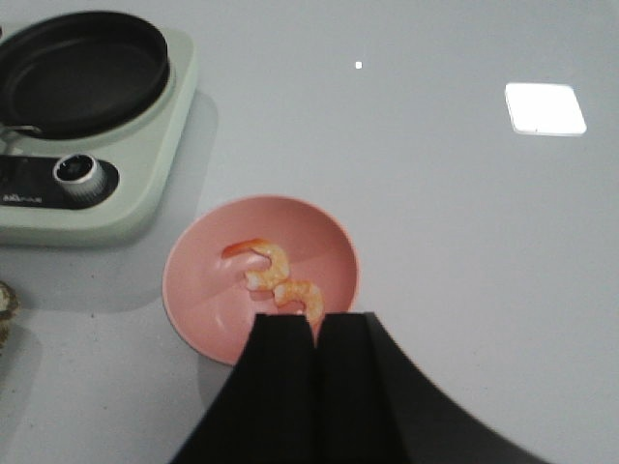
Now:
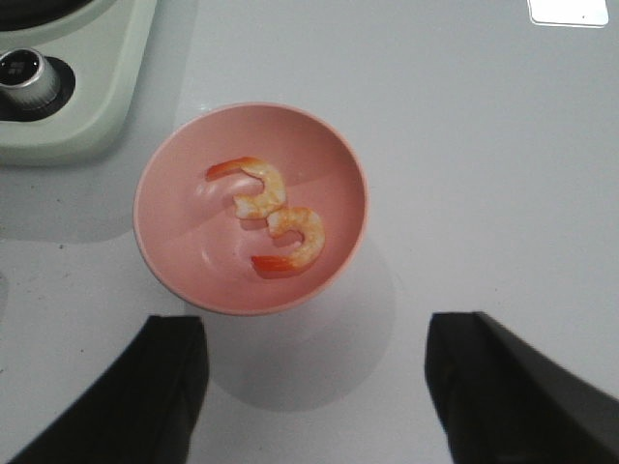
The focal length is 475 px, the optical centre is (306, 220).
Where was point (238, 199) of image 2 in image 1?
[248, 274]
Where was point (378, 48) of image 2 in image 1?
[367, 151]
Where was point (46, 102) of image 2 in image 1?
[94, 195]
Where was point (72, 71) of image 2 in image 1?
[117, 170]
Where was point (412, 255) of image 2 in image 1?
[399, 324]
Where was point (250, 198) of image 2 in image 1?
[259, 273]
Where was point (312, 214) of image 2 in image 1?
[313, 286]
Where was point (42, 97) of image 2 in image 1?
[91, 190]
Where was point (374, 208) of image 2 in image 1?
[366, 282]
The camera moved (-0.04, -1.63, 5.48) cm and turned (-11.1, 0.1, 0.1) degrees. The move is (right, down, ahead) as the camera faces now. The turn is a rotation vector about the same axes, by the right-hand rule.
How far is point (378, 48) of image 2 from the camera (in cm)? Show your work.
Same point in image 1: (367, 151)
Lens distortion: small
With the camera's turn undone = (367, 151) rotated by (11.1, -0.1, -0.1) degrees = (369, 53)
Shift in x = 369 − 378 = -9 px, too small to triangulate
Depth by eye ≈ 39.4 cm
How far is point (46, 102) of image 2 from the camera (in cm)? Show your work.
Same point in image 1: (94, 195)
Lens distortion: small
With the camera's turn undone = (94, 195) rotated by (11.1, -0.1, -0.1) degrees = (87, 101)
Shift in x = 87 − 46 = 41 px
Pixels from centre = 87 − 306 = -219 px
Depth = (focal length × move right − pixels from centre × move ahead) ÷ shift = (475 × (-0.04) − (-219) × 5.48) ÷ 41 = (-19 − (-1200.12)) ÷ 41 = 1181.12 ÷ 41 = 28.8 cm
